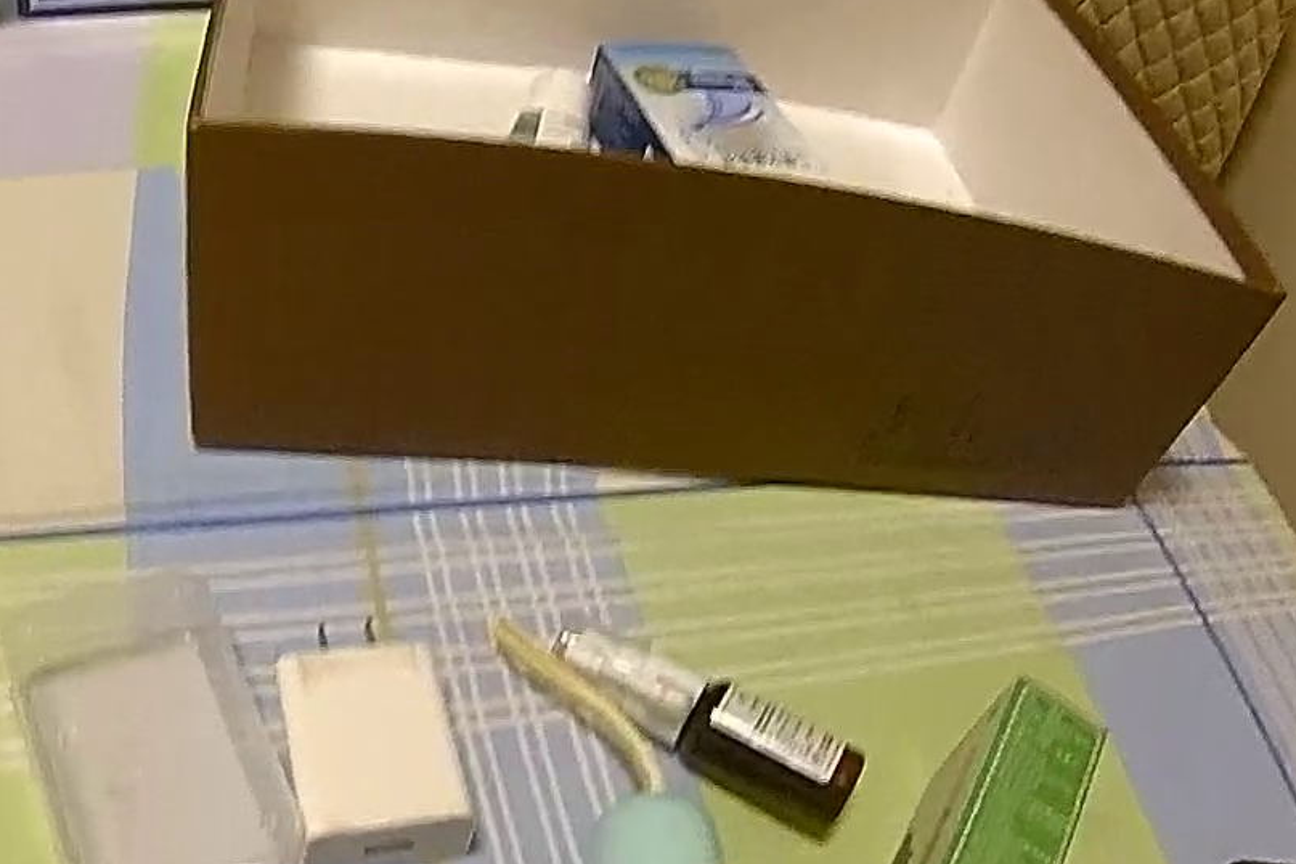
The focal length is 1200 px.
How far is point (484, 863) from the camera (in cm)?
29.8
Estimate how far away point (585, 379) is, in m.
0.343
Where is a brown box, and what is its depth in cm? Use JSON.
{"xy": [1004, 296], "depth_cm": 31.8}
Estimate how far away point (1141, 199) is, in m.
0.390
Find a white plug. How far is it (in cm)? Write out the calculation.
Position in the image: (370, 752)
Opposite edges: (360, 648), (391, 861)
Size in pixels = sqrt((391 - 360)^2 + (861 - 648)^2) = 215 px
Physical size ≈ 5.3 cm
Distance = focal length * physical size / size in pixels = 1200 * 5.3 / 215 = 29.6 cm
